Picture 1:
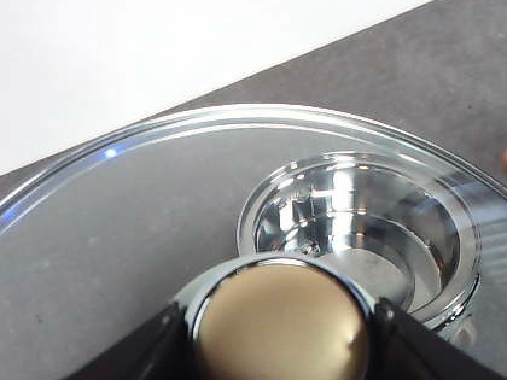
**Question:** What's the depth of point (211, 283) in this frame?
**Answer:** 121 millimetres.

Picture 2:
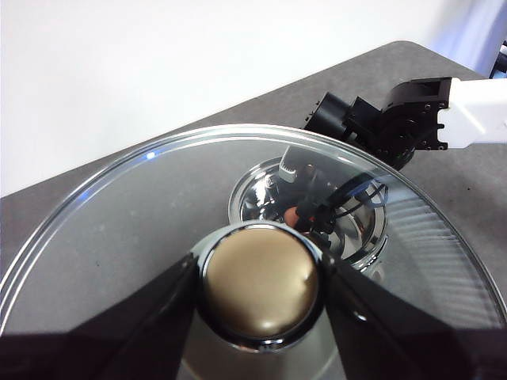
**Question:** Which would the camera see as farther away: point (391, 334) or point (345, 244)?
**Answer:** Point (345, 244) is more distant.

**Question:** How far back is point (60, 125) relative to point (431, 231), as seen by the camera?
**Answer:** About 533 millimetres.

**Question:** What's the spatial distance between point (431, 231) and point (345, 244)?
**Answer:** The distance is about 369 millimetres.

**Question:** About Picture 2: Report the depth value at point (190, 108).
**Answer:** Depth: 901 millimetres.

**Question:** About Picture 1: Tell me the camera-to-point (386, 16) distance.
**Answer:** Point (386, 16) sits about 1061 millimetres away.

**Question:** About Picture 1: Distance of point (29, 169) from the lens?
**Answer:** Looks like 862 millimetres.

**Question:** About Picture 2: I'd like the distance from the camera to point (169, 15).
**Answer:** It's roughly 730 millimetres from the lens.

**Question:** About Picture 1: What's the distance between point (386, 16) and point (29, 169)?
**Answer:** It's about 702 millimetres.

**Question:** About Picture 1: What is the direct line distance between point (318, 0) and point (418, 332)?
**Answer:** Roughly 925 millimetres.

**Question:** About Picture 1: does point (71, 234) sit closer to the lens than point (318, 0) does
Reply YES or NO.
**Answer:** YES.

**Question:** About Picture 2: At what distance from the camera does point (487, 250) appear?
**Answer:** Close to 620 millimetres.

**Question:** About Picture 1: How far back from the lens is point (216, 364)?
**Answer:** 110 millimetres or so.

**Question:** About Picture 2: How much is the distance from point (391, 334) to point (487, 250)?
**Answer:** ~657 millimetres

